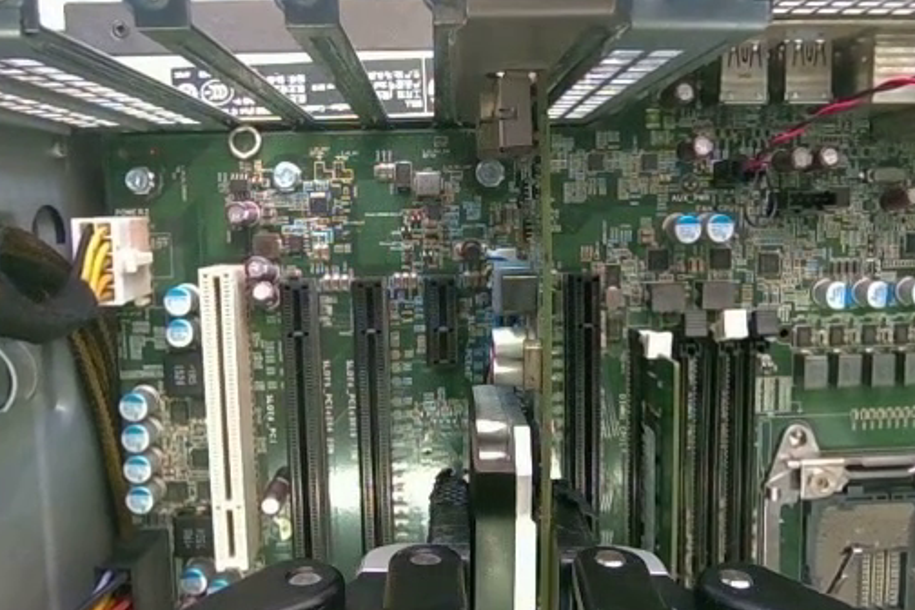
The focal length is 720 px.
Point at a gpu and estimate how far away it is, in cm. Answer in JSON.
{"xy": [501, 565], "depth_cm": 13.3}
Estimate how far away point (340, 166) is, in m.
0.206
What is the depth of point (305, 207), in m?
0.207
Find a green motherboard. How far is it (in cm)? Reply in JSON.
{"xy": [416, 229], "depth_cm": 20.8}
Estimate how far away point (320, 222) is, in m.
0.207
